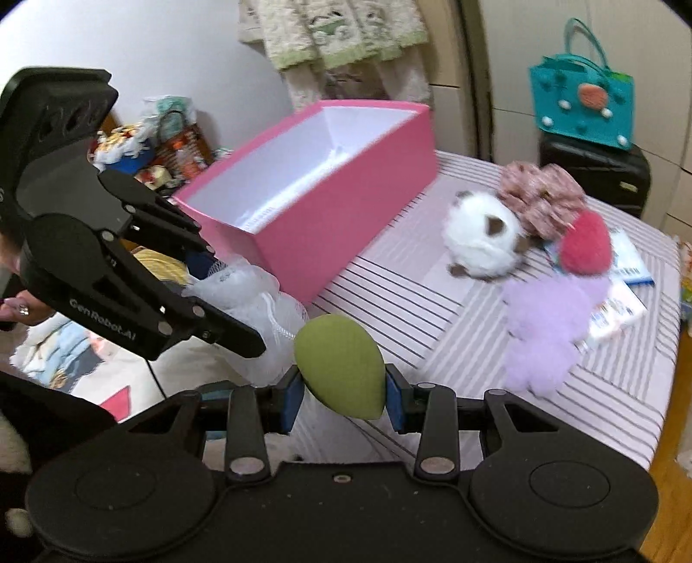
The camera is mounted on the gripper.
(1) If you measured from the camera, would the point at (239, 128) or the point at (261, 172) be closer?
Solution: The point at (261, 172).
(2) Could you estimate how far the point at (274, 345) is from the camera in cm?
Solution: 16.8 cm.
(3) How far back from the lens is the point at (148, 194) in cm?
Solution: 18.2 cm.
(4) Say whether the point at (175, 483) is located less than 9 cm from the camera that shot this. Reply YES or NO.
Solution: YES.
(5) If I'm looking through this camera, how far away is the point at (145, 144) in cm?
Solution: 90.9 cm.
(6) Estimate, in the real 3D scene, the distance from the point at (274, 345) to the point at (175, 483). (in cm)
Solution: 11.8 cm.
(7) Estimate the distance between the camera and the point at (120, 439). (in cm)
Solution: 6.1 cm.
